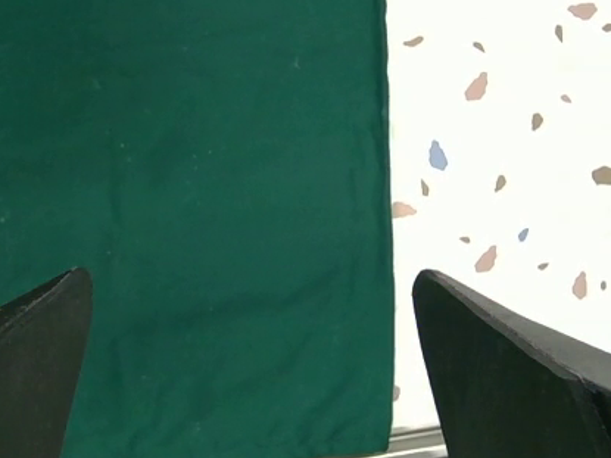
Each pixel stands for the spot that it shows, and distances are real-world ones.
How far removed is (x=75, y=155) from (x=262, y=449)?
23.8cm

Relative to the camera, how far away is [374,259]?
402 millimetres

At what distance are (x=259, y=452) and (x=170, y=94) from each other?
252 mm

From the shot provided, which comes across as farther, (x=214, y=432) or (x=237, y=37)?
(x=214, y=432)

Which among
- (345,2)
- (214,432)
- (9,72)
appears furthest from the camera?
(214,432)

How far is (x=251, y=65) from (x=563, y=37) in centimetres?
21.4

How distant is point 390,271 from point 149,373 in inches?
7.01

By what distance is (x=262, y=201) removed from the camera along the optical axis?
38.2 centimetres

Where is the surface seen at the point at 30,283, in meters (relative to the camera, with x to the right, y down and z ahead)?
(-0.179, 0.036, 0.363)

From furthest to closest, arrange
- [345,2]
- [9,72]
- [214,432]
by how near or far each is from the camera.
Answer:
[214,432] > [345,2] > [9,72]

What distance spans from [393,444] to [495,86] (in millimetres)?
261

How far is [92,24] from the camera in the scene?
1.139ft

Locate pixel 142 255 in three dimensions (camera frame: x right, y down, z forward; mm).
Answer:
(-107, 17, 372)

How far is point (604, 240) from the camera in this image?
431mm

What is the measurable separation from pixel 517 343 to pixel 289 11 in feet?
1.036

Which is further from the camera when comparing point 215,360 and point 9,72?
point 215,360

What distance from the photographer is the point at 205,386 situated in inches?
15.50

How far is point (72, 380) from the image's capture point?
0.428ft

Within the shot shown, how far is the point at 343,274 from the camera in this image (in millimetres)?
399

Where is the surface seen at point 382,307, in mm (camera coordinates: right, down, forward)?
(52, 54, 408)

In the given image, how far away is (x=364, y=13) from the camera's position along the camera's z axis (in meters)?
0.376

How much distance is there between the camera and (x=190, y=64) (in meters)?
0.361
